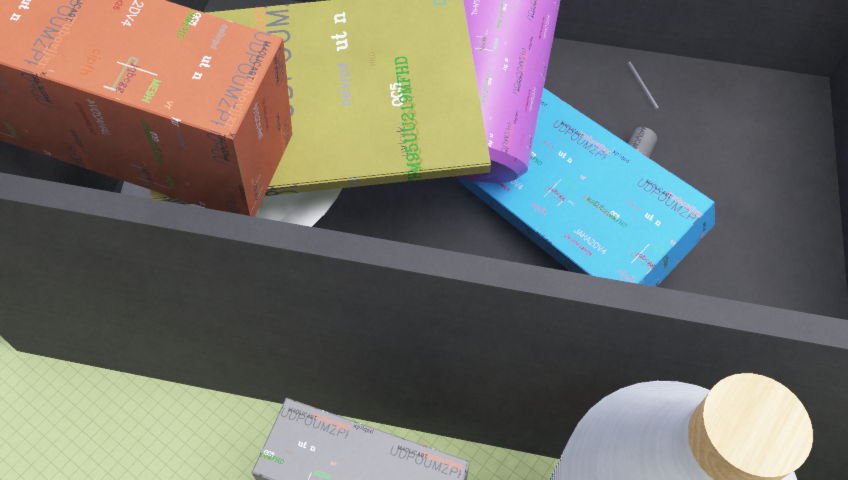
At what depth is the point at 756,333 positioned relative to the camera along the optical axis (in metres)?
0.339

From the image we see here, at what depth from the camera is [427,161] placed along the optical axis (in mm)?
472

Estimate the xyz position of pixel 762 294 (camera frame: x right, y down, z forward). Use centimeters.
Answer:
(25.2, 4.1, 59.3)

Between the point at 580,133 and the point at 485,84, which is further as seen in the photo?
the point at 580,133

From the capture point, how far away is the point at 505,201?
58.4 centimetres

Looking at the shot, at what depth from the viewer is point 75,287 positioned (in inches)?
17.70

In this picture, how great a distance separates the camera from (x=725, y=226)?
625 millimetres

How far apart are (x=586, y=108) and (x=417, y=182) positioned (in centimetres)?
16.5

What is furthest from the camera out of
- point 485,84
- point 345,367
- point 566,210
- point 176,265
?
point 566,210

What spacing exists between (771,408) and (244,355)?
13.14 inches

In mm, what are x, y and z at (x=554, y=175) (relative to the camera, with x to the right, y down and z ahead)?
(95, -47, 579)

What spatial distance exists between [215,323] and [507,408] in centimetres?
17.7

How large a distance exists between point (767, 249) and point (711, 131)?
0.388 feet

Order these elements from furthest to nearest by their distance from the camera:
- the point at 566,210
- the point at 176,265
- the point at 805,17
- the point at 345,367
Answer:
the point at 805,17
the point at 566,210
the point at 345,367
the point at 176,265

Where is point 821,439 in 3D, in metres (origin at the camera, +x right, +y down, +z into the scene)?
(0.208, 0.105, 0.418)

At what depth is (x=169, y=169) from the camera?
0.424 meters

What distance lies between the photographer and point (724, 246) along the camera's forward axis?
61.5 cm

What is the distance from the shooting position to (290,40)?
51.3 centimetres

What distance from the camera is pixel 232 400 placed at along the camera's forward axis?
0.553 m

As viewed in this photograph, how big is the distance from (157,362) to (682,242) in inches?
14.22

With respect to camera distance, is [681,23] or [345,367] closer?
[345,367]

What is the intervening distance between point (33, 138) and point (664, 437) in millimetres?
370
